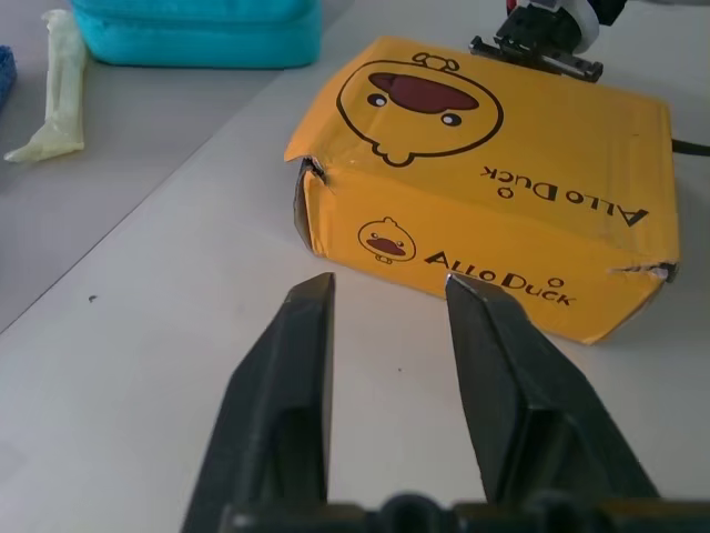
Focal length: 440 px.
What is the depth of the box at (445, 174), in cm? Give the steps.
Actual size ≈ 18.7 cm
Edges: (294, 134), (676, 236)
Apparent size = √((676 − 294)² + (236 − 134)²) = 395 px
Distance = focal length × actual size ÷ apparent size = 440 × 18.7 ÷ 395 = 20.8 cm
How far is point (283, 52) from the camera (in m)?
0.36
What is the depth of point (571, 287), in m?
0.21
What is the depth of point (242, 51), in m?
0.35
